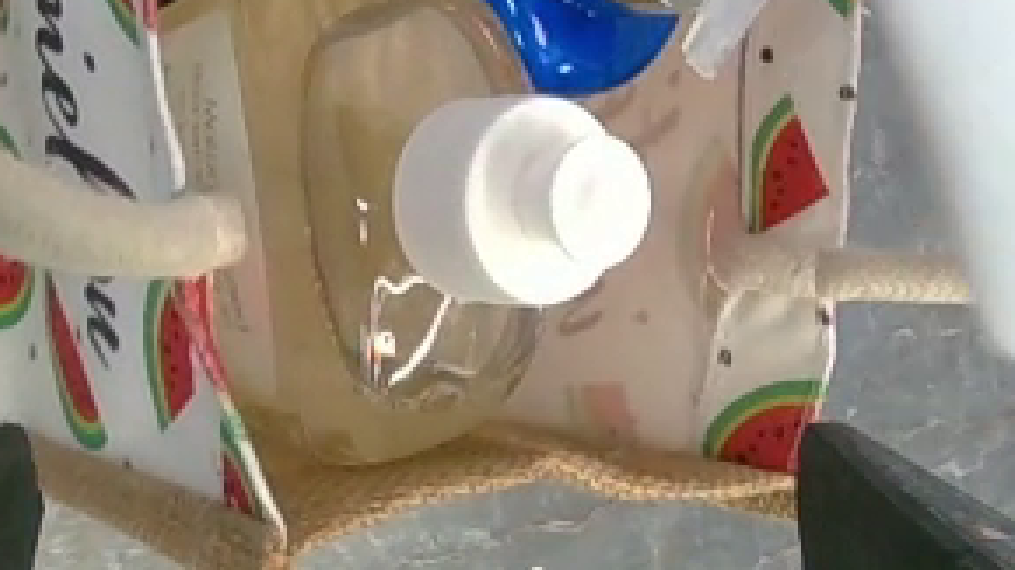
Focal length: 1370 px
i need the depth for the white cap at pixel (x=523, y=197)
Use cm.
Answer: About 19.0 cm
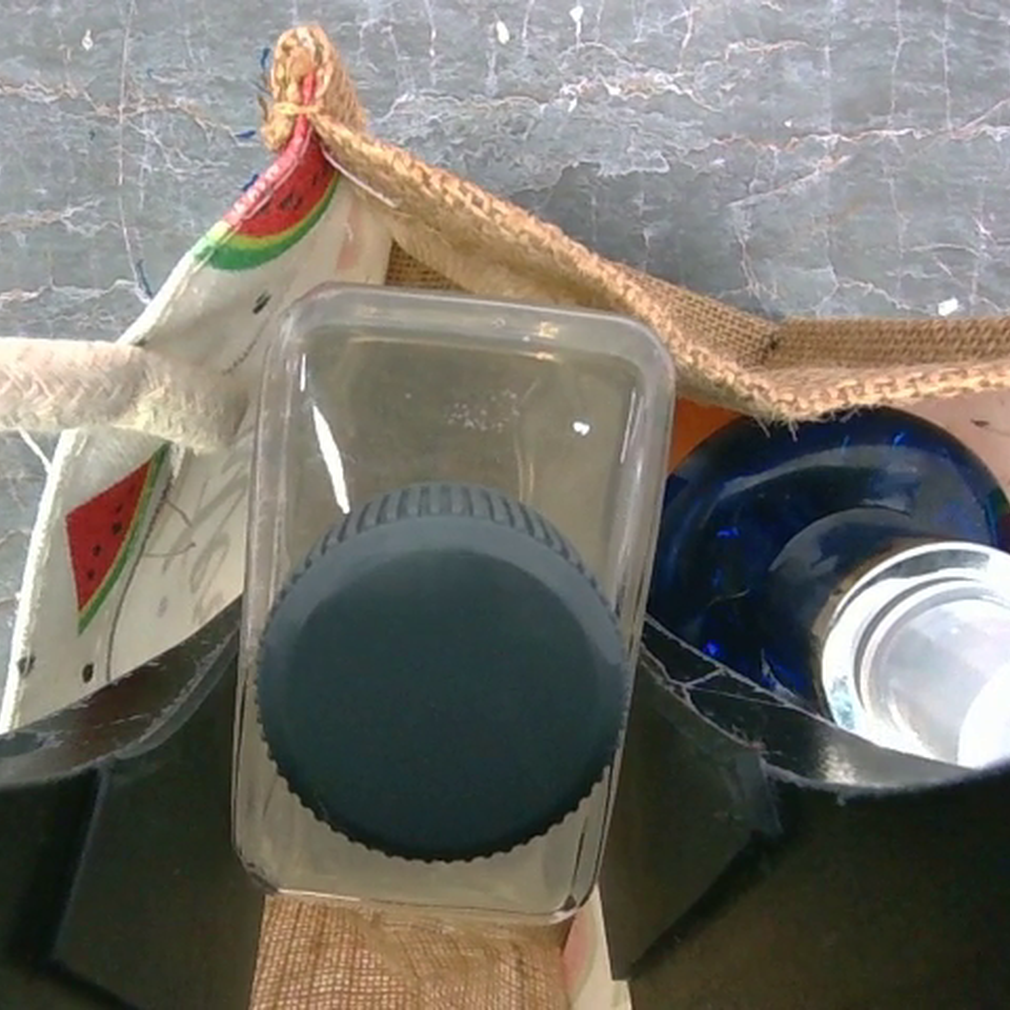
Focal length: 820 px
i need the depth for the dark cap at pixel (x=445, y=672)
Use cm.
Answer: About 8.7 cm
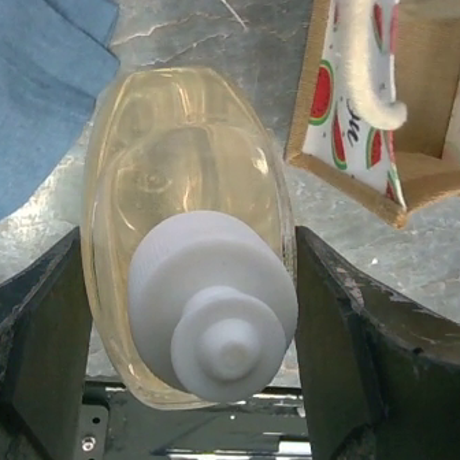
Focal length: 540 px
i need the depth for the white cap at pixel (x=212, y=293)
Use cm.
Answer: About 9.7 cm
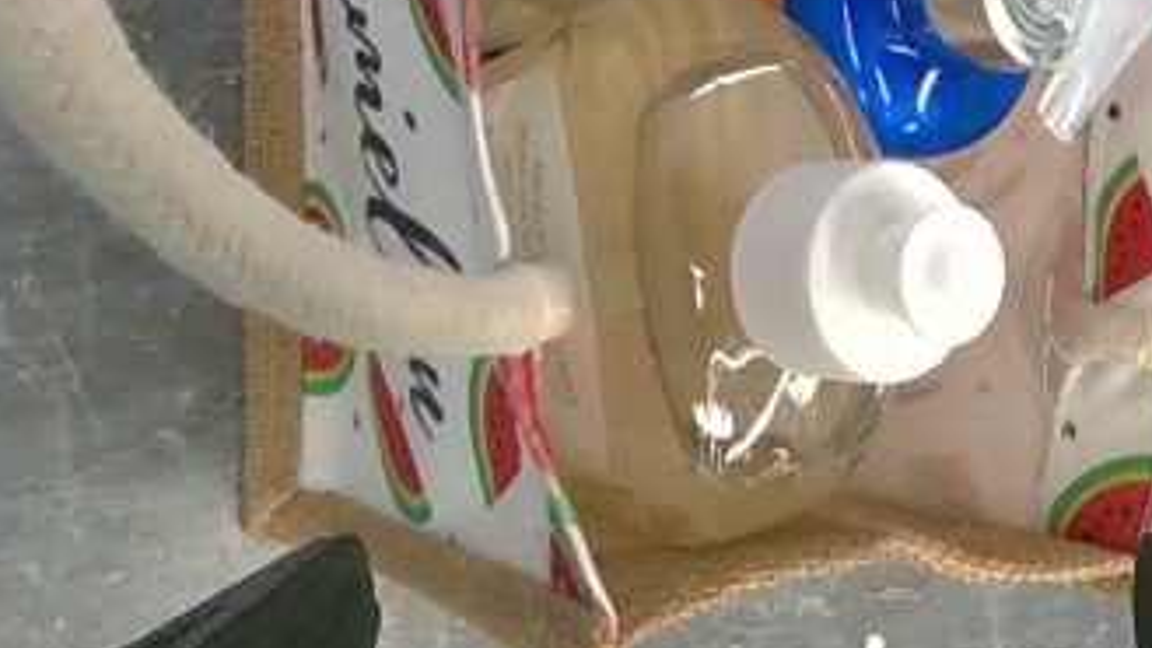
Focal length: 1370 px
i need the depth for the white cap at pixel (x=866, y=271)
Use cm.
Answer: About 17.9 cm
